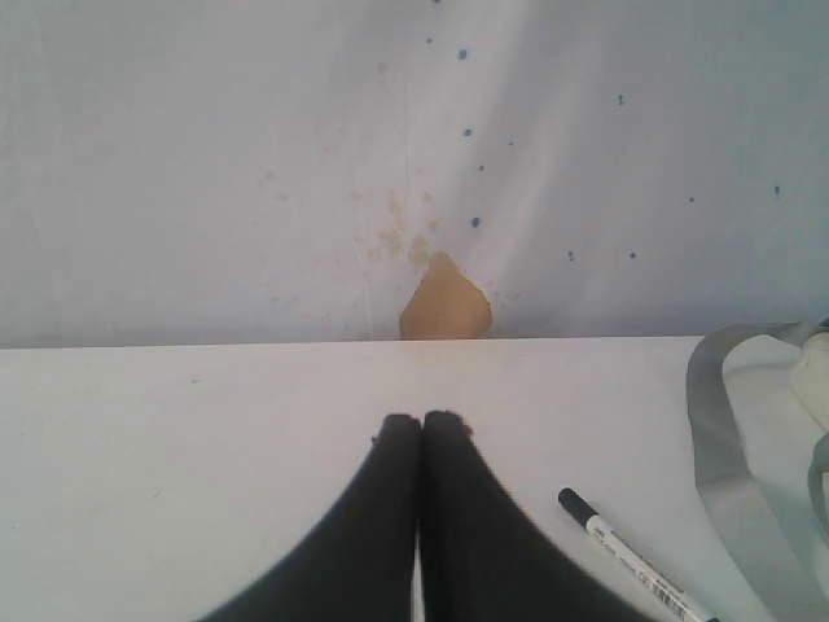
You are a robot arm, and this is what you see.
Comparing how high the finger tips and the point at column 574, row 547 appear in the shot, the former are higher.
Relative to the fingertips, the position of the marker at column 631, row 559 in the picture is lower.
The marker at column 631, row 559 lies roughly 12.7 inches from the fingertips.
